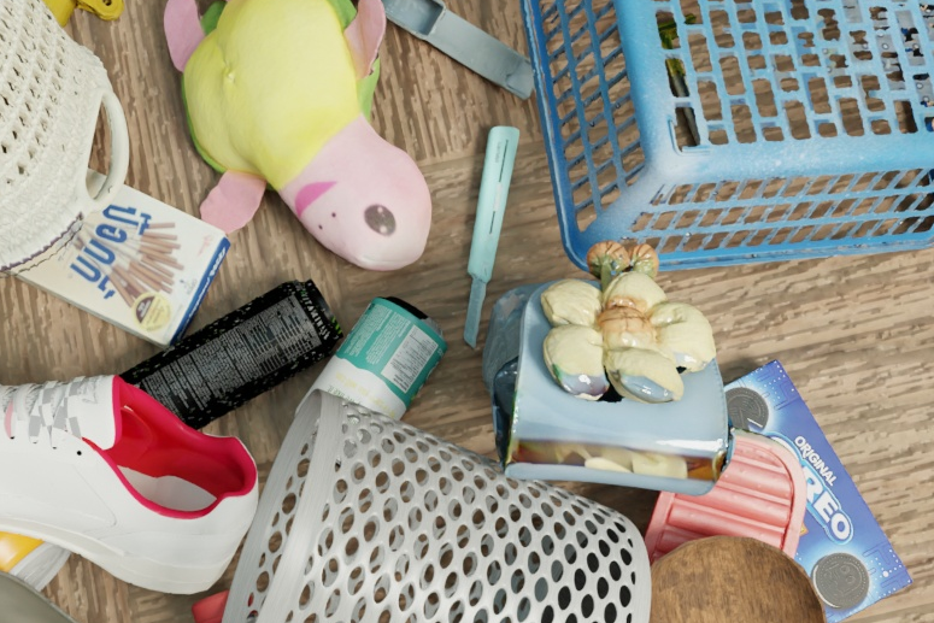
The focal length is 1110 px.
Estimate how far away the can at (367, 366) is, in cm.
66.2
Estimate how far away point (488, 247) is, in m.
0.692
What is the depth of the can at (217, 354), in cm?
66.8
